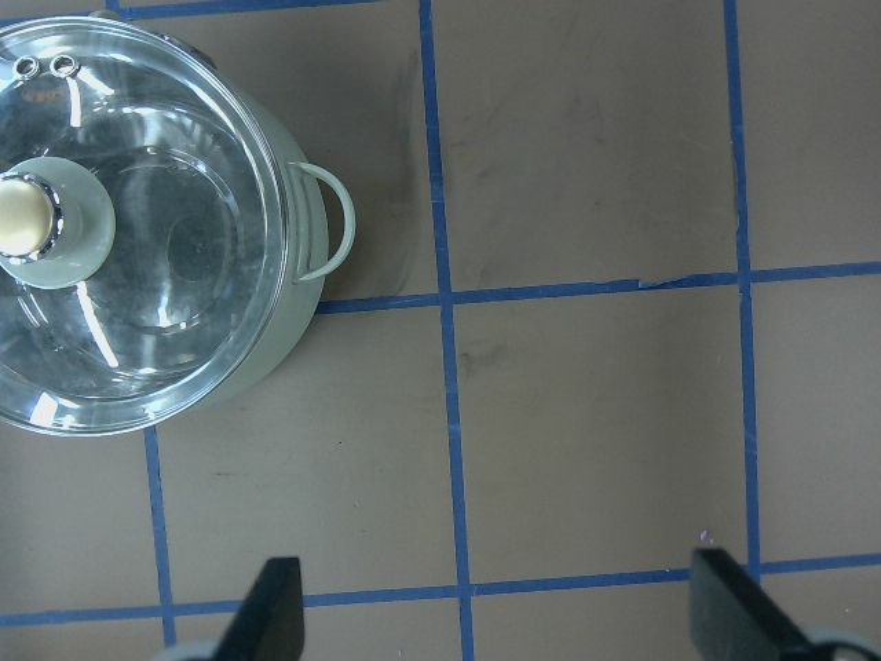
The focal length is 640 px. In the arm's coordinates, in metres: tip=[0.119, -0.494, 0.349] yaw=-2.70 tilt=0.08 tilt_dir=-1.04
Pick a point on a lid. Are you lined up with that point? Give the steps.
Lid: pixel (145, 237)
Going straight down, the gripper lands at: (464, 398)
Offset right in the image ~ -0.226 m
Offset up in the image ~ 0.124 m
Image right, in the arm's axes = (cos(yaw), sin(yaw)) = (cos(-2.70), sin(-2.70)) = (-0.904, -0.427)
Image up, in the arm's axes = (-sin(yaw), cos(yaw)) = (0.427, -0.904)
Move = offset right * image right + offset up * image up = -0.226 * (-0.904, -0.427) + 0.124 * (0.427, -0.904) = (0.257, -0.016) m
New position = tip + move = (0.119, -0.494) + (0.257, -0.016) = (0.376, -0.510) m
Distance to move = sqrt(0.257**2 + (-0.016)**2) = 0.257 m
Lined up (within 0.02 m)? 0.257 >= 0.02, so no
